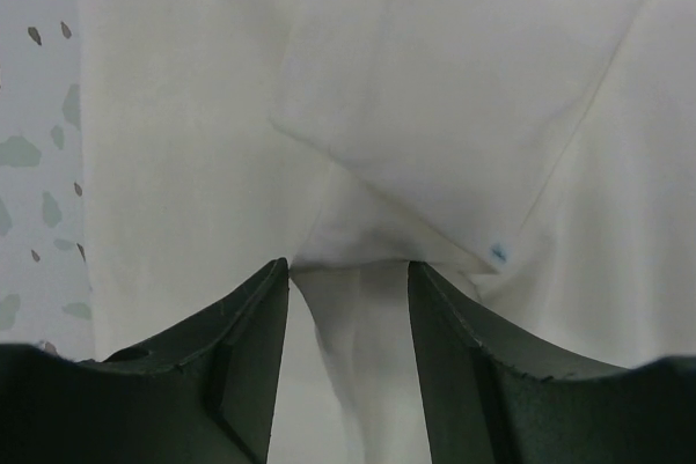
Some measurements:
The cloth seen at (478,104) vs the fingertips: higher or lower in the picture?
Higher.
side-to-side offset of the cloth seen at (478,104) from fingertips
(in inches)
1.6 inches to the right.
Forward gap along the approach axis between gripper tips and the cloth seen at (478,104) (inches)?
Roughly 1.4 inches.
